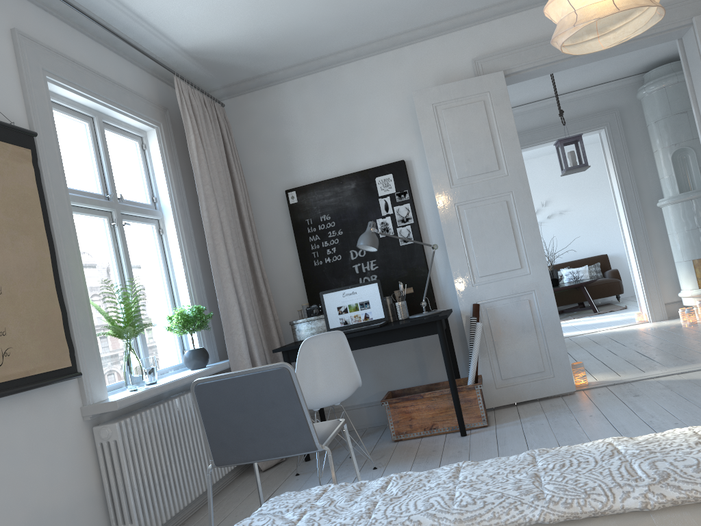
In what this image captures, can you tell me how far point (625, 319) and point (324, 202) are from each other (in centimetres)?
497

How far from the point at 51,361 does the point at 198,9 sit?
7.20ft

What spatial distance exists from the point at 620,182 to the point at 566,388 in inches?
147

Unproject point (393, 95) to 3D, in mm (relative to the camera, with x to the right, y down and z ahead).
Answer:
(328, -1348, 4584)

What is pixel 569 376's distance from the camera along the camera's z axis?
13.9 feet

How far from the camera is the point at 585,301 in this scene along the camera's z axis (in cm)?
1092

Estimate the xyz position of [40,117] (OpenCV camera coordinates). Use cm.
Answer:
(-147, -74, 287)

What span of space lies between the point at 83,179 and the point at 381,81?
232 cm

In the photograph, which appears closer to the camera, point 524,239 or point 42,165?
point 42,165

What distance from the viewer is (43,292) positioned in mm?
2610

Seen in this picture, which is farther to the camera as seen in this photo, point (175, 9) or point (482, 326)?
point (482, 326)

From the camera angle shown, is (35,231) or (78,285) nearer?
(35,231)

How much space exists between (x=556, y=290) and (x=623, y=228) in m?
2.11

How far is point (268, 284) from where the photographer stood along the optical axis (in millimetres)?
4641

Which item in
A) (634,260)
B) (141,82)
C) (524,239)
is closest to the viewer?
(141,82)

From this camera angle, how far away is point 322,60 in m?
4.61

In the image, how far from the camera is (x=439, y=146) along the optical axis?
4352mm

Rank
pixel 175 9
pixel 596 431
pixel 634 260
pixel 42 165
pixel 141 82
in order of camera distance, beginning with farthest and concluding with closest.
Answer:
1. pixel 634 260
2. pixel 141 82
3. pixel 175 9
4. pixel 596 431
5. pixel 42 165

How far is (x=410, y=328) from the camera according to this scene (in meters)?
3.84

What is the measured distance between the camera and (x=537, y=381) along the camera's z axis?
14.0 ft

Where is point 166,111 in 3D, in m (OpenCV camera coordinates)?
(-1.27, -1.12, 4.18)

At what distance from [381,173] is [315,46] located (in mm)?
1032

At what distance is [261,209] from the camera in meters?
4.81
